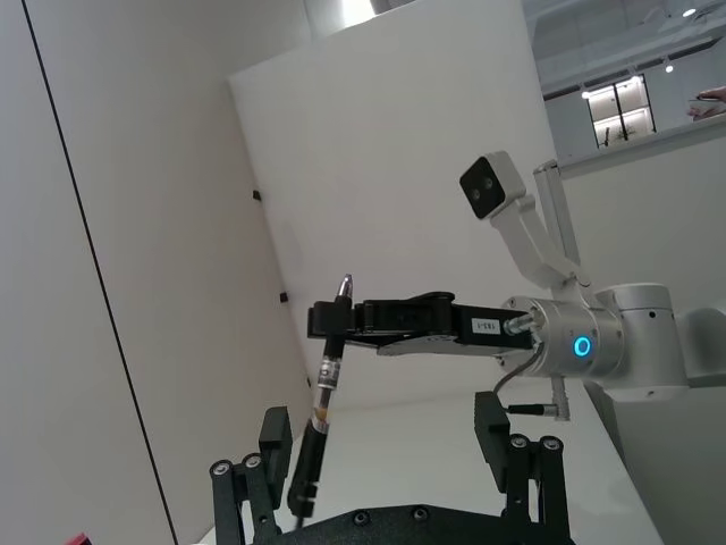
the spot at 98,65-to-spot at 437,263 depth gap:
9.7 inches
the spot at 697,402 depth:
27.0 inches
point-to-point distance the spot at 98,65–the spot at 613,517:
30.6 inches
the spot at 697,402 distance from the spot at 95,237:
34.6 inches
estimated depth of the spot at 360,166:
32.1 inches
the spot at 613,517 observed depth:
17.3 inches
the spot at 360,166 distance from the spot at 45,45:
18.8 inches
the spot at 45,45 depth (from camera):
19.5 inches
